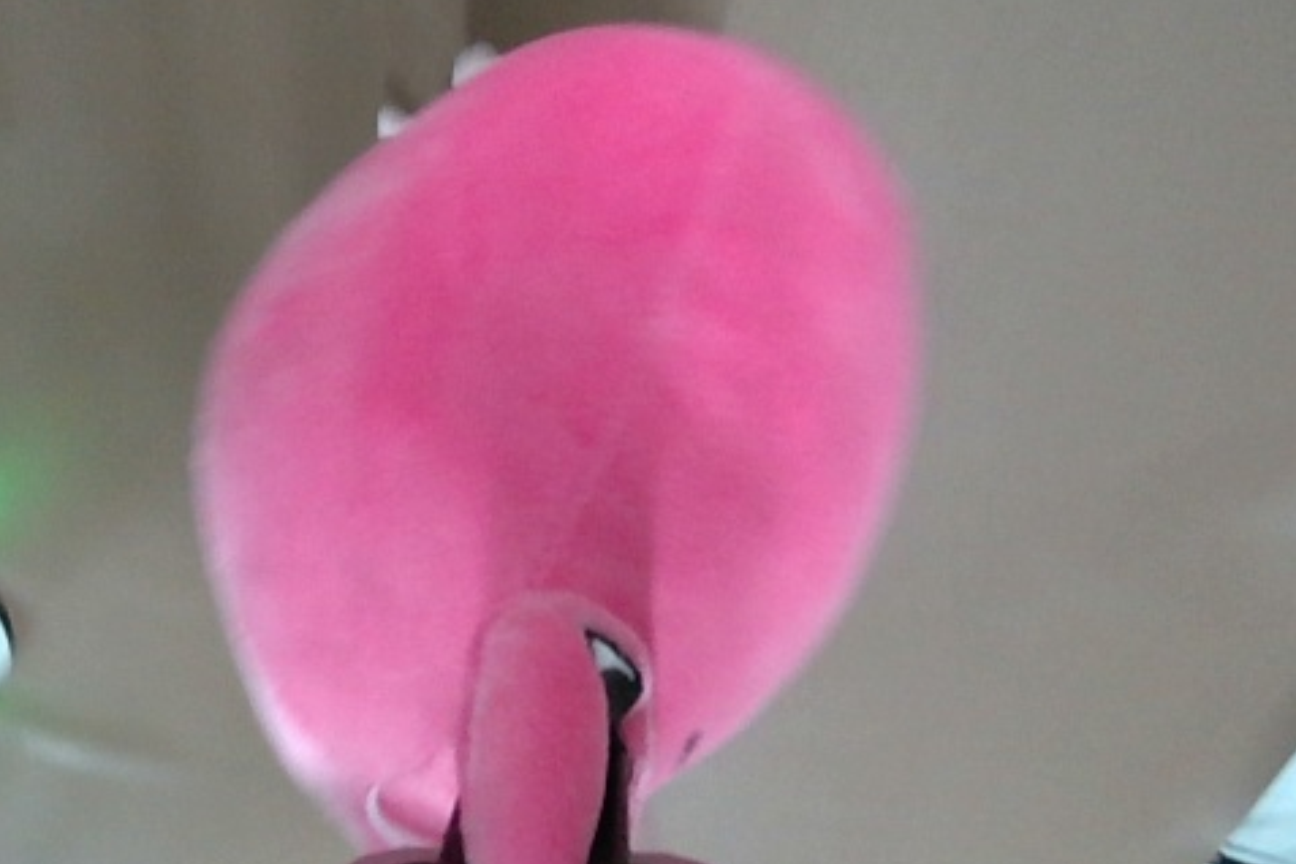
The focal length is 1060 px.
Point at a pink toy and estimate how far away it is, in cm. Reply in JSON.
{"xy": [566, 373], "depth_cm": 16.3}
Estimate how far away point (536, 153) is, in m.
0.181
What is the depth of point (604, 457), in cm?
15.8
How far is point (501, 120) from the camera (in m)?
0.185
